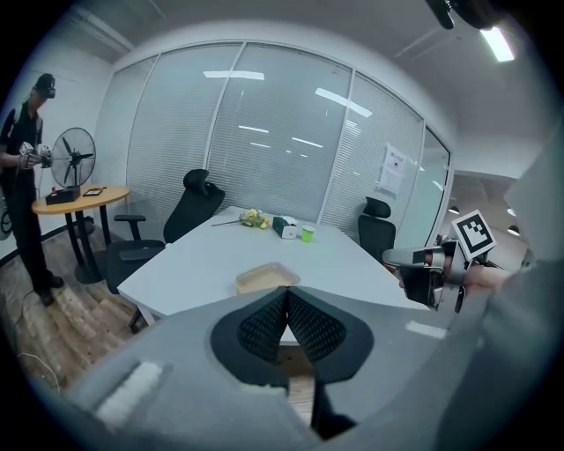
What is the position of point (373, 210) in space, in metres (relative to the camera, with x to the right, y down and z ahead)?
(0.811, -0.111, 1.079)

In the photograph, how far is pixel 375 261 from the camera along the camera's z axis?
0.662 m

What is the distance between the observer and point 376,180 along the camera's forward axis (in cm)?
113.4

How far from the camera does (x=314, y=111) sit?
3.014 feet

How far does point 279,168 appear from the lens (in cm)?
104.5

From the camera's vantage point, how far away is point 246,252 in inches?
19.34

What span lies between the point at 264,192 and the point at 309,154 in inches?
19.42

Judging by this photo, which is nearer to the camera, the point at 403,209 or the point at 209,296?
the point at 209,296

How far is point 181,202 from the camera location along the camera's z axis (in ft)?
2.926

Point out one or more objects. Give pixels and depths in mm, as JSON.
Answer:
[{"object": "tray", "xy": [263, 277], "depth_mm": 338}]

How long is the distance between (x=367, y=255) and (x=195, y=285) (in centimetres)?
84.5

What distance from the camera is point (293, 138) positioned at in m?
0.980

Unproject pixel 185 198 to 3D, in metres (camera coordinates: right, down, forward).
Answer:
(-0.765, -0.184, 0.888)

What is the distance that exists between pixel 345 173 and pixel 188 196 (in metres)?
1.323

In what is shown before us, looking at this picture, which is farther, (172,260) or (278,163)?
(278,163)

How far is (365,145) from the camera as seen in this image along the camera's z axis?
1.031m

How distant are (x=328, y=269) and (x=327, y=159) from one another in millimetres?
928

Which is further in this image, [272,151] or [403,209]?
[403,209]
